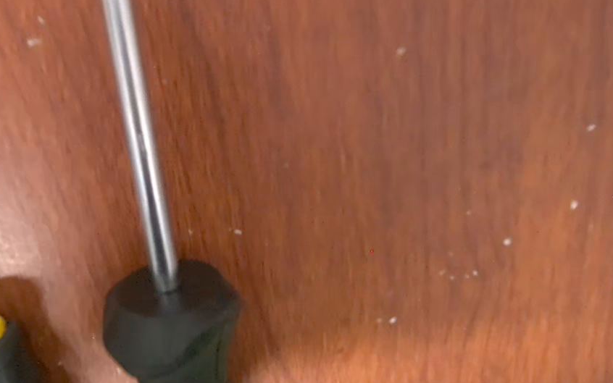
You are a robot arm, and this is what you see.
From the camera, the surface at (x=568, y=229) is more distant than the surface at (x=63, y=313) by three centimetres.
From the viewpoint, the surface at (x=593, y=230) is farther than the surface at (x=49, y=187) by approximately four centimetres.
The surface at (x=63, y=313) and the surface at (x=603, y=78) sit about thirteen centimetres from each other.
